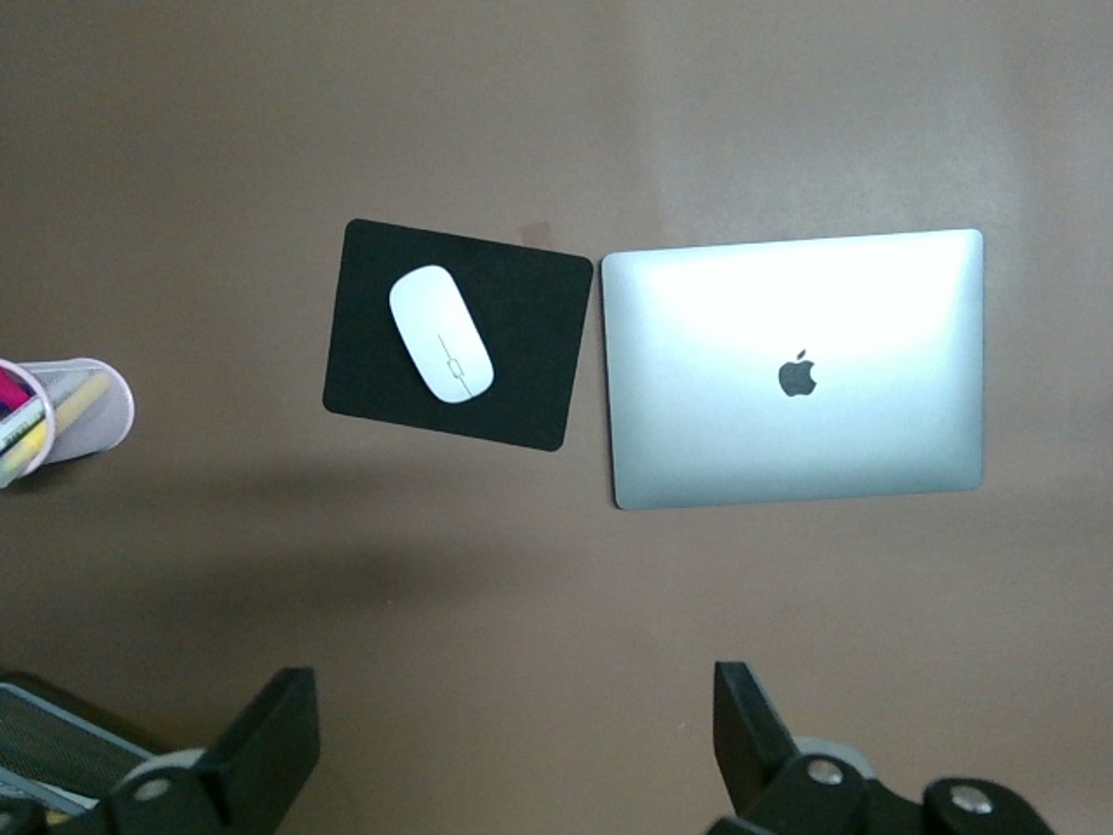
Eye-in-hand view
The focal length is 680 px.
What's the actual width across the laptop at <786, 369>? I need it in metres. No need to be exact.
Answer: 0.21 metres
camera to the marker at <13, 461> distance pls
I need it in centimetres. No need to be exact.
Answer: 46 centimetres
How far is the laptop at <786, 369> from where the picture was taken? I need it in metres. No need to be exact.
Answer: 0.55 metres
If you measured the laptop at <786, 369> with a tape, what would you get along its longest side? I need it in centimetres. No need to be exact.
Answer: 30 centimetres
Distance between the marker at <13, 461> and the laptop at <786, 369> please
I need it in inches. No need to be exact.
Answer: 23 inches
